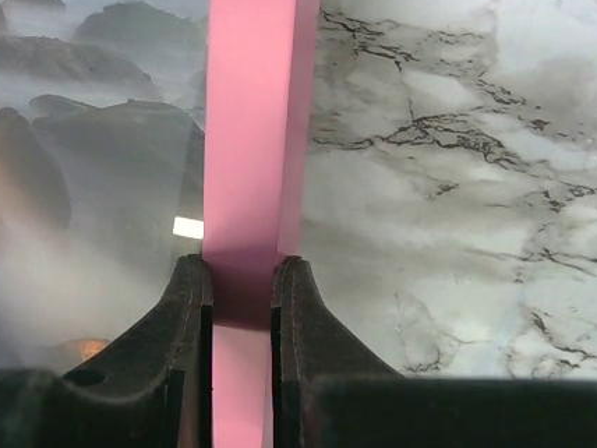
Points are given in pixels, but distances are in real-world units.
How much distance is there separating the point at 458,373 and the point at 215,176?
5.88 inches

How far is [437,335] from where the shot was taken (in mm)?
223

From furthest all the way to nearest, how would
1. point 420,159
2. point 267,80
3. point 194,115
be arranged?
point 194,115, point 420,159, point 267,80

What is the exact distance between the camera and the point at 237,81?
123 millimetres

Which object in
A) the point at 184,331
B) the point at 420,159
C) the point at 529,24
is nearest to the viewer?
the point at 184,331

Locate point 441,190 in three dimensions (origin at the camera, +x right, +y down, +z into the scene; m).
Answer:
(0.049, -0.012, 0.191)

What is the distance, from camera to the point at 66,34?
20.1 cm

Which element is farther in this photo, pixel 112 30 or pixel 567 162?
pixel 112 30

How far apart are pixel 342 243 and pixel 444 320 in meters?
0.05

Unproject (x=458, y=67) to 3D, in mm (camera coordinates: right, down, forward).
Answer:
(49, -48, 168)

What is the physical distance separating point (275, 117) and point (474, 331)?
135 millimetres

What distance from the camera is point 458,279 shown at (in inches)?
8.15

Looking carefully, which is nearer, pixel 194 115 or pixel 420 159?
pixel 420 159

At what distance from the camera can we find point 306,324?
9.8 centimetres

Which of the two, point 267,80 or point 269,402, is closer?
point 267,80

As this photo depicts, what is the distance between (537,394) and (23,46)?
0.23 metres

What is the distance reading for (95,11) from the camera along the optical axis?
0.19 m

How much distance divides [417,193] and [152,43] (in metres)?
0.11

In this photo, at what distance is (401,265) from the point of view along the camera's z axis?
8.33 inches

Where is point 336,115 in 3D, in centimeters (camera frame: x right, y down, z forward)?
(1.3, -3.7, 18.7)

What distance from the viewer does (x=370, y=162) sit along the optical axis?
193 mm

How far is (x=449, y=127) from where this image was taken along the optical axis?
0.18 m

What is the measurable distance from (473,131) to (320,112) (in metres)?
0.05
